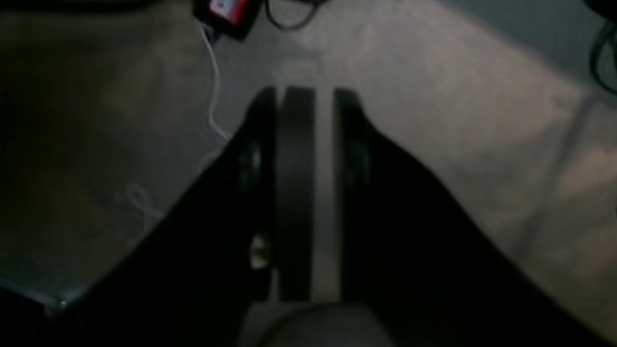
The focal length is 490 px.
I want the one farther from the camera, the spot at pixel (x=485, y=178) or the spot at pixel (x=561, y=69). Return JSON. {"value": "spot at pixel (x=485, y=178)"}
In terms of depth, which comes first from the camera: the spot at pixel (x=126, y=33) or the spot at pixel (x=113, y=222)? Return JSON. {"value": "spot at pixel (x=126, y=33)"}
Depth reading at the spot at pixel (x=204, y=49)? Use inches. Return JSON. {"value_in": 37.2}
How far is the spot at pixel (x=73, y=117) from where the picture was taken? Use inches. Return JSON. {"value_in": 42.7}
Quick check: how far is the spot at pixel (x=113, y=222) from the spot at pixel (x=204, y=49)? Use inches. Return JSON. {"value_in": 23.0}
